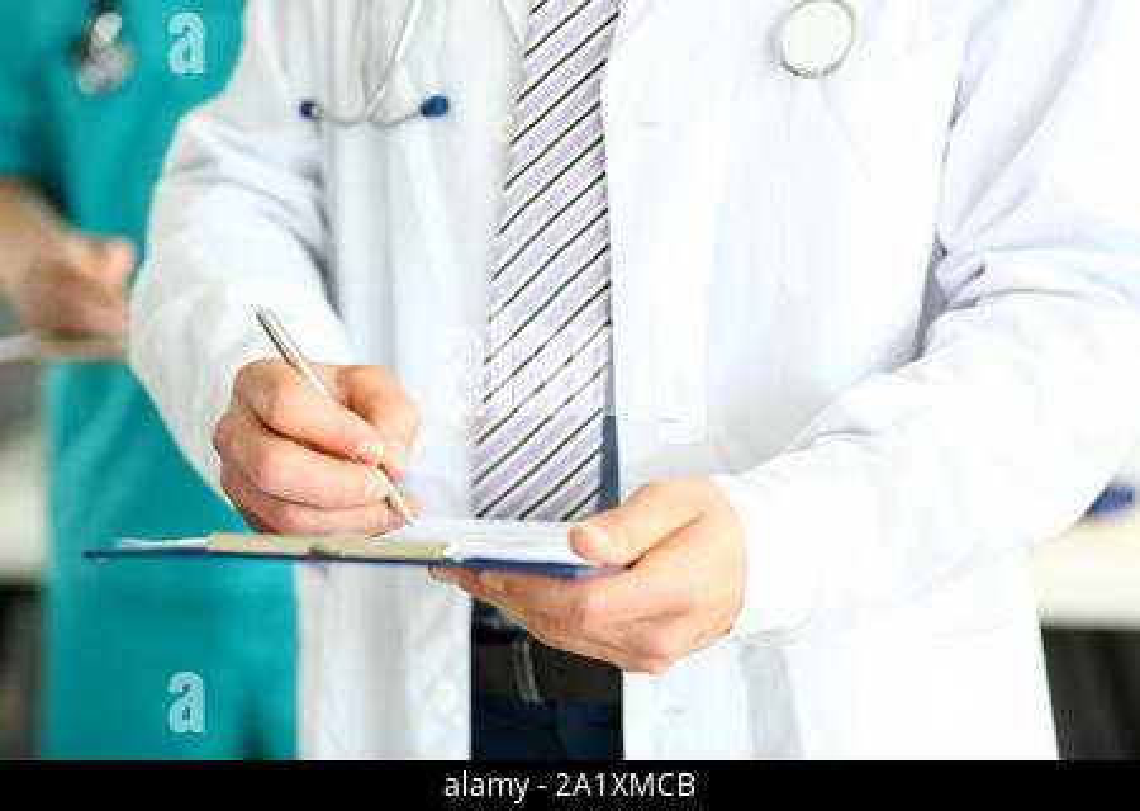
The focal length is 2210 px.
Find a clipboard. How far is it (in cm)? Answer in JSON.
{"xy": [393, 548], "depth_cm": 104.4}
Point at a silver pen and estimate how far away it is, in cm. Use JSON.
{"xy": [320, 386], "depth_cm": 118.8}
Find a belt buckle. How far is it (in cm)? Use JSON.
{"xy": [525, 670], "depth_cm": 132.6}
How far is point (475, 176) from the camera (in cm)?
130.6
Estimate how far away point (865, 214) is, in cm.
123.7
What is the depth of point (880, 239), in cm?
124.0
